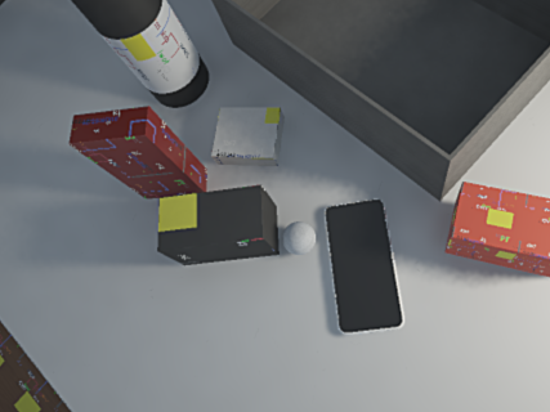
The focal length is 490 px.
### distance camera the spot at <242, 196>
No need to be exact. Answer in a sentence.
The spot at <242, 196> appears at a camera distance of 547 mm.

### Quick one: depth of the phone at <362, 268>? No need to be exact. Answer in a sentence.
The phone at <362, 268> sits 560 mm from the camera.

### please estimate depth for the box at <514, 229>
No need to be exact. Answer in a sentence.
The box at <514, 229> has a depth from the camera of 476 mm.

